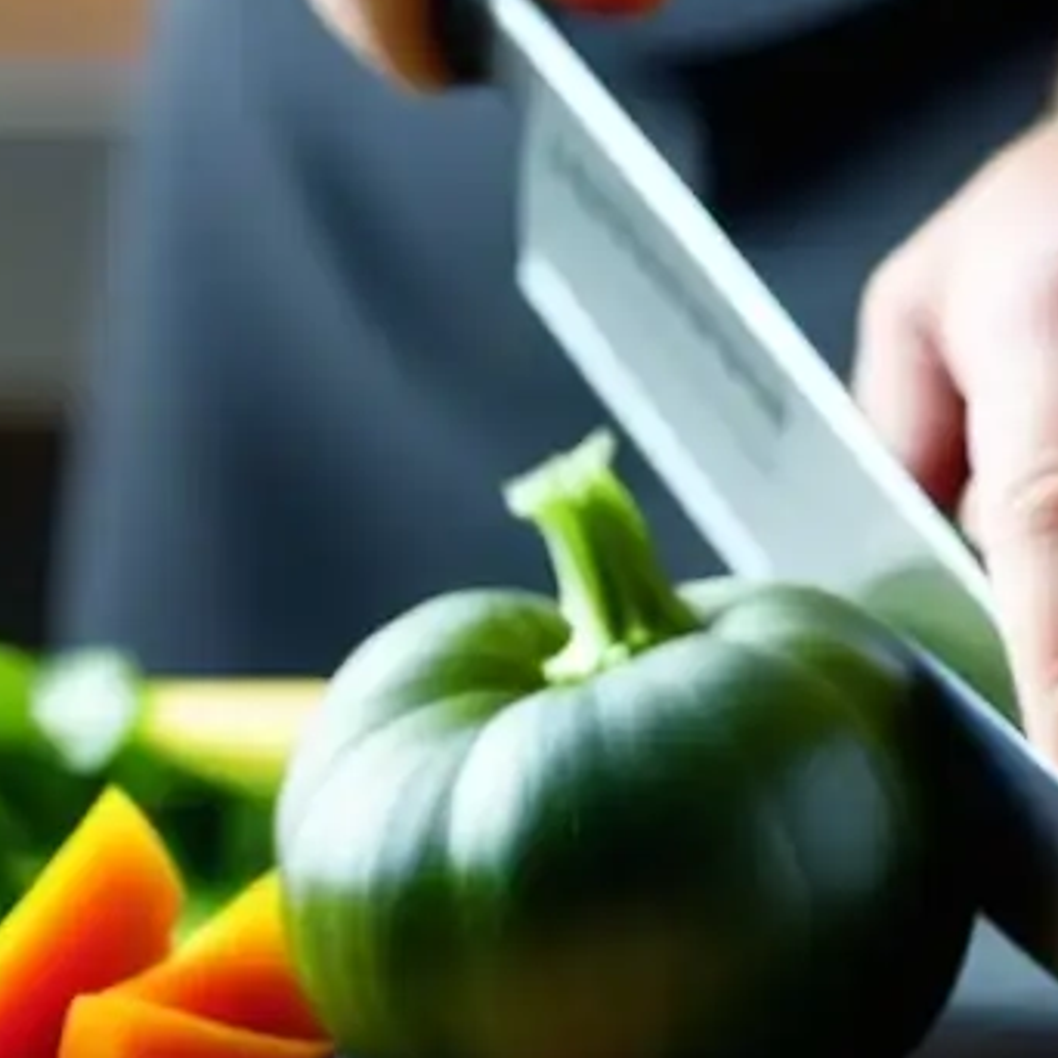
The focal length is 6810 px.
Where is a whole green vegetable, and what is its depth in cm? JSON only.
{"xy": [626, 842], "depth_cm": 84.2}
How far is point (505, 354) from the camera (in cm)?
125.2
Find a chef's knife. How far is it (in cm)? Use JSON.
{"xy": [895, 564], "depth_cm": 90.7}
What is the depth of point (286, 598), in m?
1.287
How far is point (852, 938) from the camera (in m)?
0.855
